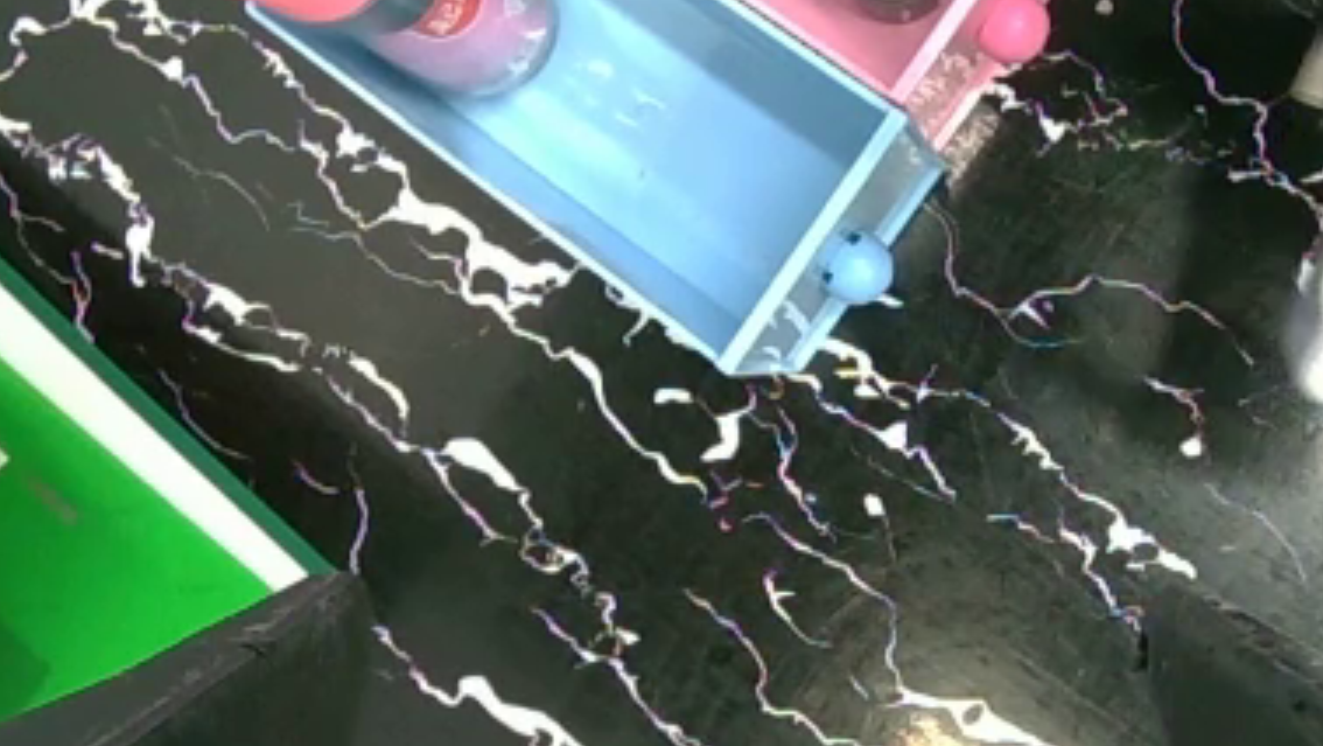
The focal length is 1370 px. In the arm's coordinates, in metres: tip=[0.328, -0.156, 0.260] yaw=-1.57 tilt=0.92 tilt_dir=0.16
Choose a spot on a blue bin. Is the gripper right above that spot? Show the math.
Blue bin: at (687, 148)
Going straight down, the gripper lands at: (941, 542)
Offset right in the image ≈ -0.075 m
Offset up in the image ≈ 0.114 m
Image right, in the arm's axes = (cos(yaw), sin(yaw)) = (cos(-1.57), sin(-1.57)) = (0.001, -1.000)
Image up, in the arm's axes = (-sin(yaw), cos(yaw)) = (1.000, 0.001)
Move = offset right × image right + offset up × image up = -0.075 × (0.001, -1.000) + 0.114 × (1.000, 0.001) = (0.114, 0.075) m
Target = tip + move = (0.328, -0.156) + (0.114, 0.075) = (0.442, -0.081) m
Distance to move = √(0.114² + 0.075²) = 0.136 m
Lined up (within 0.02 m)? 0.136 ≥ 0.02, so no
